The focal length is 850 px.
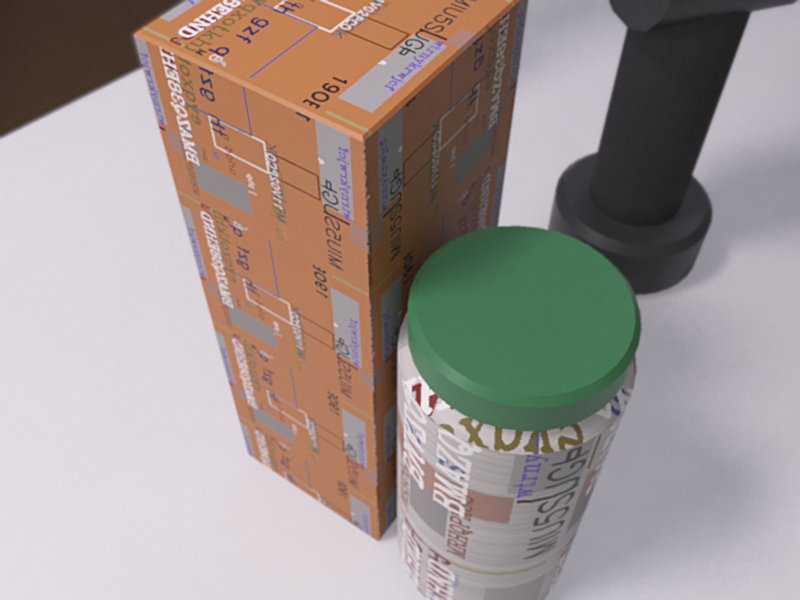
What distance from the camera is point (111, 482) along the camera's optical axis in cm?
35.0

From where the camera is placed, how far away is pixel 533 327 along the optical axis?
0.21m

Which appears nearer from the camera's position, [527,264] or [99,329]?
[527,264]

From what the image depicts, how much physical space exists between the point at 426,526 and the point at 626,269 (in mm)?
182

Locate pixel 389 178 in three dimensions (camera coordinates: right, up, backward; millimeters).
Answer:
(-2, 28, -195)

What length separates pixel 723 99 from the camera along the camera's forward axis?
20.22 inches

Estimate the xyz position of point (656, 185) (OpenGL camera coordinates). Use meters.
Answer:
(0.114, 0.051, -0.376)

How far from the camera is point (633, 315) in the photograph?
0.22 metres

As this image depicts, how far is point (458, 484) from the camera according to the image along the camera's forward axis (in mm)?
235

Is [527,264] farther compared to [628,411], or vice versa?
[628,411]

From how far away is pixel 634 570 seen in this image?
328mm

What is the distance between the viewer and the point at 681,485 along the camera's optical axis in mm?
351

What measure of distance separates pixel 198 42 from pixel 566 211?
244 millimetres

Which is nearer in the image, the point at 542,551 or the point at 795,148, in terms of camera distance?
the point at 542,551

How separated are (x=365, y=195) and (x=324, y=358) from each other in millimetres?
79

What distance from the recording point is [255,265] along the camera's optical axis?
242 mm

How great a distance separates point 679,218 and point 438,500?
21.6cm
